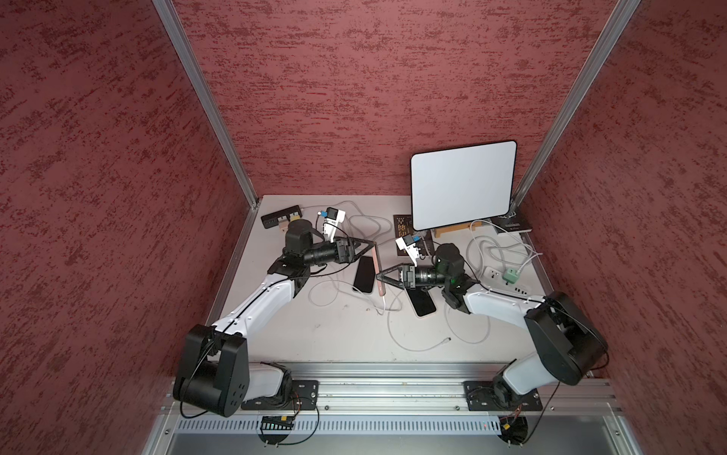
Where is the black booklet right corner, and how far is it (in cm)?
(512, 222), 114.3 cm
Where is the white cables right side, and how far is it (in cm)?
(487, 239), 111.2 cm
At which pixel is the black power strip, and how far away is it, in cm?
(270, 220), 111.5 cm
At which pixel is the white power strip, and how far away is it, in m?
(490, 276), 0.966 m
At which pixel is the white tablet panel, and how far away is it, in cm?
(479, 179), 104.3 cm
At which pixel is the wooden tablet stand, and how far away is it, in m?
(437, 232), 1.081 m
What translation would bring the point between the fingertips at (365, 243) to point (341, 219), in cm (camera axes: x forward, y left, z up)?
-4.4, 6.4, 6.8
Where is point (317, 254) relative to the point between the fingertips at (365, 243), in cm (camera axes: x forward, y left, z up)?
-8.3, 12.0, -2.1
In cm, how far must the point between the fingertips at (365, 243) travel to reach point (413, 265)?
15.1
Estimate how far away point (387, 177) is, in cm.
117.8
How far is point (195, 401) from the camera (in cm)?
41.9
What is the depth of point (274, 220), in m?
1.120
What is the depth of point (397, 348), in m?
0.843
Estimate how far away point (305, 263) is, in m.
0.659
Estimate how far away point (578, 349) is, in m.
0.452
